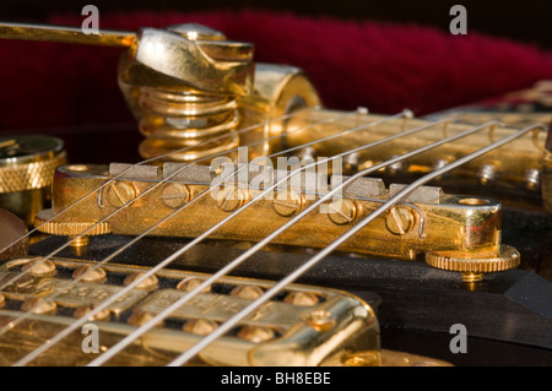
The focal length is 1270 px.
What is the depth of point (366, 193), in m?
0.230
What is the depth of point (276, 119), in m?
0.308
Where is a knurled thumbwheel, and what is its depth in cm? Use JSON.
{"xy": [476, 262], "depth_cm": 22.3}
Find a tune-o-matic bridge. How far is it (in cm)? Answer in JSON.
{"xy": [271, 211], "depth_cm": 23.5}
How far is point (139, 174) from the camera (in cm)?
25.0
